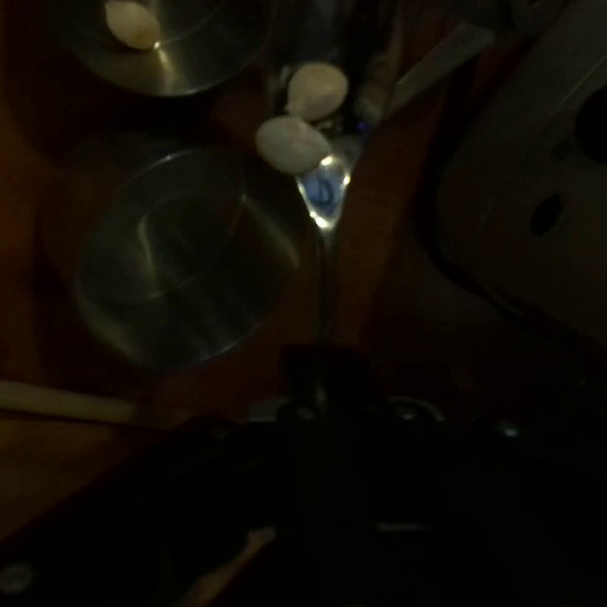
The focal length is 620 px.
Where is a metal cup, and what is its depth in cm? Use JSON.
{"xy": [176, 226], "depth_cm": 21.4}
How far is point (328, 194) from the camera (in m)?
0.147
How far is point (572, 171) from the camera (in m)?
0.213
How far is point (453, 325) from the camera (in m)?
0.366
